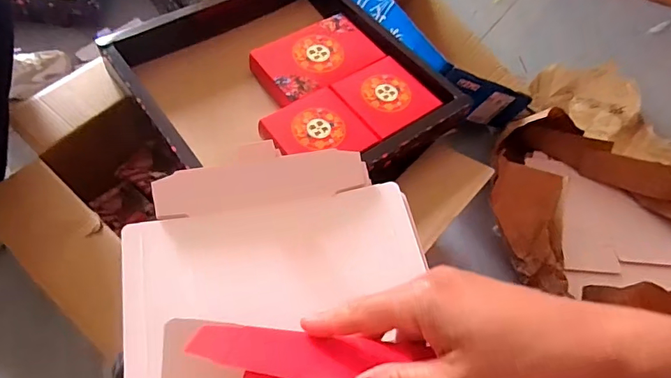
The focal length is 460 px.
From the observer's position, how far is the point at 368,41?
0.805m

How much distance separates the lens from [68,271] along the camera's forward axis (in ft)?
1.904

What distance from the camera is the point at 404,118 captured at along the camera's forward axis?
72.6 centimetres

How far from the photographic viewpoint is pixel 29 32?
3.740ft

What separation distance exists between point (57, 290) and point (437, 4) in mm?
1076

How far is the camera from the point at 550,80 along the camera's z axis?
1.178 metres

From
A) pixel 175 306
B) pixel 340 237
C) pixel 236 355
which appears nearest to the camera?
pixel 236 355

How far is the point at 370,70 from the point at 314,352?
1.915 feet

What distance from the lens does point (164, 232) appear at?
37.1cm

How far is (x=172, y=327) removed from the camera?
28.7cm

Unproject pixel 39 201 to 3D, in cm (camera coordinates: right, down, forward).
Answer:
(-39.7, 1.7, 59.5)

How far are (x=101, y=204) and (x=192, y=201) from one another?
0.553m

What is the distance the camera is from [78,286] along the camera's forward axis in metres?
0.581

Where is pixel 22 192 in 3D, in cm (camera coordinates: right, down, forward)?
(-42.6, 0.5, 60.2)

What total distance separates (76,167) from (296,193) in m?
0.502

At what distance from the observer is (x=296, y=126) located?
68.4 cm

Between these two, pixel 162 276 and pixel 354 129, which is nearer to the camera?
pixel 162 276

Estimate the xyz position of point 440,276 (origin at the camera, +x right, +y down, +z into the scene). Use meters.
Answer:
(0.051, 0.043, 0.234)

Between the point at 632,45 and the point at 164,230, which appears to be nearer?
the point at 164,230

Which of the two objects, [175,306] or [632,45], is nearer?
[175,306]

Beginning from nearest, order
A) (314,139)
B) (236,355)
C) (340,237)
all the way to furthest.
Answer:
(236,355)
(340,237)
(314,139)

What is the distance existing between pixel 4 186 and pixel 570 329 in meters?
0.697

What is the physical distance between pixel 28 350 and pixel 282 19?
716 millimetres
